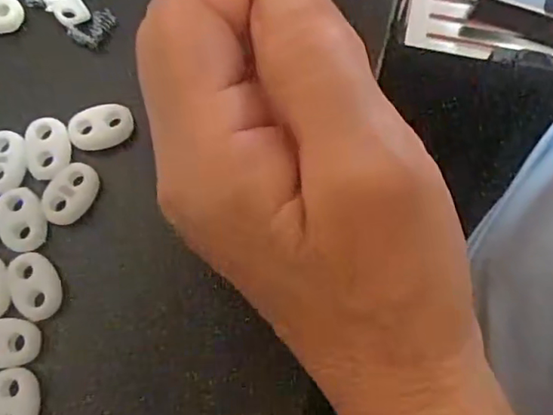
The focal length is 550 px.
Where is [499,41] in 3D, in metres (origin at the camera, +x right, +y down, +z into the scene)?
(0.282, -0.209, 0.702)

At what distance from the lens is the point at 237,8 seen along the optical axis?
0.426 ft

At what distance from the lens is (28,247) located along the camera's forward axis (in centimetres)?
18.3

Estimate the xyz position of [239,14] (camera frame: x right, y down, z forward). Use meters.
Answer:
(-0.009, -0.045, 0.130)

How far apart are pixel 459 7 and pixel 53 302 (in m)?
0.683

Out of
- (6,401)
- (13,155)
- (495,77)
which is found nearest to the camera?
(6,401)

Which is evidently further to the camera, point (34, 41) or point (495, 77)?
point (495, 77)

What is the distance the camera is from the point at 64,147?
193mm

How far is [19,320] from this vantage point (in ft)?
0.579

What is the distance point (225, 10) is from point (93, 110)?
8.5cm

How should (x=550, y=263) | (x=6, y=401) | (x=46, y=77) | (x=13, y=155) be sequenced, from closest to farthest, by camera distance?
(x=6, y=401) → (x=13, y=155) → (x=46, y=77) → (x=550, y=263)

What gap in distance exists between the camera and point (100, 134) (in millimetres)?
193

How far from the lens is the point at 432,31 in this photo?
707mm

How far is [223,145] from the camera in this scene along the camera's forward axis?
11.6 cm

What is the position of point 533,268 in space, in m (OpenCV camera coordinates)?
(0.113, 0.027, 0.244)

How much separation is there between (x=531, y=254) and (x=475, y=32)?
1.746 feet

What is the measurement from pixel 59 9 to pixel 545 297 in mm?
225

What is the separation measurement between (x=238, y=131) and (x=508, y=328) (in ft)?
0.602

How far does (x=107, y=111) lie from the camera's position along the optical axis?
0.195m

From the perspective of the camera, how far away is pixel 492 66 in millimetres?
648

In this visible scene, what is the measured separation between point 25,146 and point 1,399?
8.4 cm

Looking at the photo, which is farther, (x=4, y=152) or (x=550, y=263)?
(x=550, y=263)
